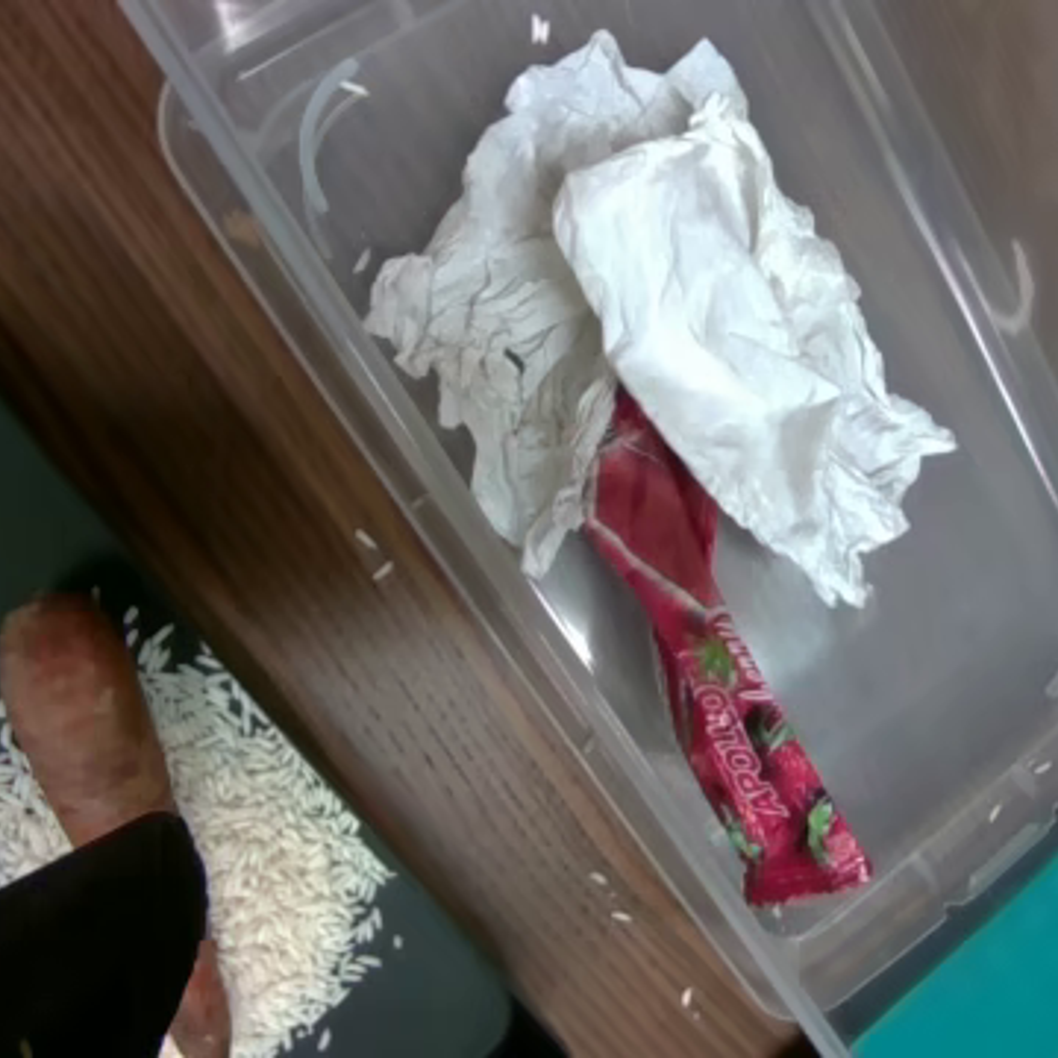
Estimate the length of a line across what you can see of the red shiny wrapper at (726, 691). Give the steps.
Physical span ≈ 12.3 cm
Edge pixels: (612, 431), (815, 894)
Apparent span = √((815 - 612)² + (894 - 431)²) = 506 px
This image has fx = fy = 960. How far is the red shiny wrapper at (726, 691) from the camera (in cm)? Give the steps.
Distance from the camera = focal length · physical span / apparent span = 960 · 12.3 / 506 = 23.3 cm
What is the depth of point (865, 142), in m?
0.286
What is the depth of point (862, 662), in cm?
30.3
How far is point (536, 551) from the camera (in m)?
0.247
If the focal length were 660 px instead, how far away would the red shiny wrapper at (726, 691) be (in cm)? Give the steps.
Distance from the camera = focal length · physical span / apparent span = 660 · 12.3 / 506 = 16.0 cm
